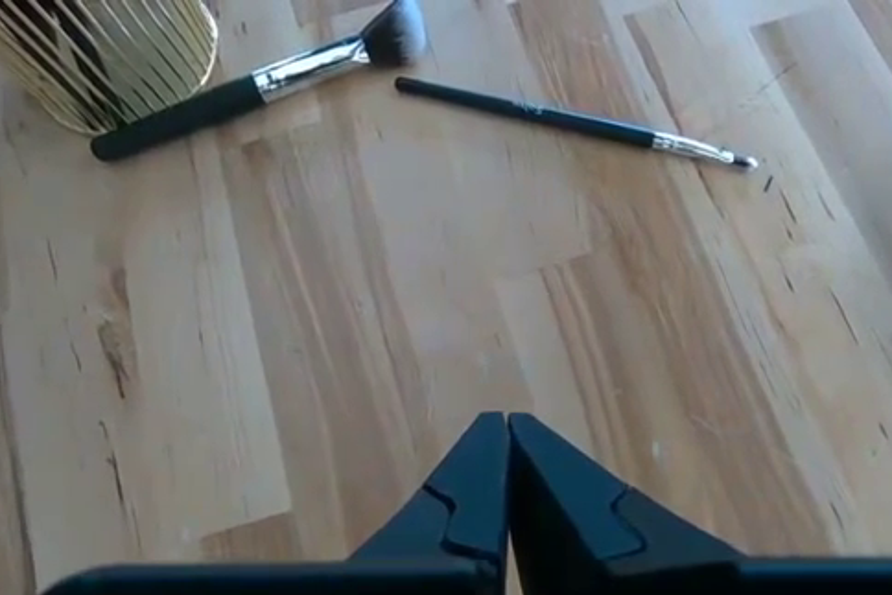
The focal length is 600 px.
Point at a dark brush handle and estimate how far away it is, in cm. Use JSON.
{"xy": [231, 100], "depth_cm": 23.5}
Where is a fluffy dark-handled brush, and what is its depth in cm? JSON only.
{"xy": [386, 45], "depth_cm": 24.0}
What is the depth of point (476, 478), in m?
0.08
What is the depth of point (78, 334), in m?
0.22
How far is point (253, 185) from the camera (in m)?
0.23
